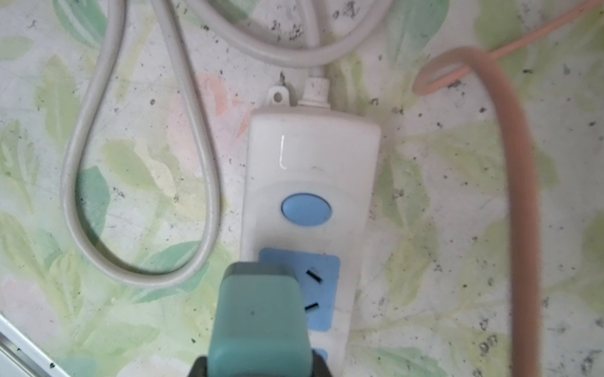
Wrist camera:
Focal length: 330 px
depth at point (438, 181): 6.5 inches
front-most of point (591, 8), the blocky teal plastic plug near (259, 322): the blocky teal plastic plug near (259, 322)
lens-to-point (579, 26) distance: 6.1 inches
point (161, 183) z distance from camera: 6.1 inches
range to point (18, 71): 5.5 inches
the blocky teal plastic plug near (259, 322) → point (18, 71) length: 6.2 inches
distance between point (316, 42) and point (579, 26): 4.3 inches
